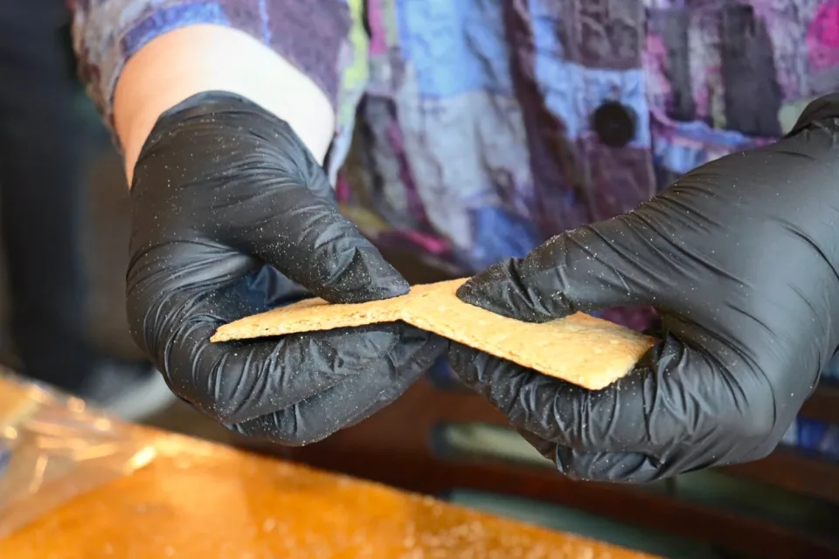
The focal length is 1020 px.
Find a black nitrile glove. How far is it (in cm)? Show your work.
Pixel: (243, 265)
Endpoints: (167, 113), (340, 425)
Span in the image = sqrt((340 - 167)**2 + (425 - 113)**2) = 357 px
Actual span ~ 11.0 cm
Distance from the camera = focal length * actual span / span in the image = 1020 * 11.0 / 357 = 31.4 cm
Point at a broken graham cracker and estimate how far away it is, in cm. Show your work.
Pixel: (473, 328)
Endpoints: (225, 325), (644, 349)
Span in the image = sqrt((644 - 225)**2 + (349 - 325)**2) = 420 px
Actual span ~ 11.8 cm
Distance from the camera = focal length * actual span / span in the image = 1020 * 11.8 / 420 = 28.7 cm
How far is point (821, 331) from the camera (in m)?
0.278
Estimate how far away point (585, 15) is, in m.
0.351
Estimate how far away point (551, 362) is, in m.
0.268
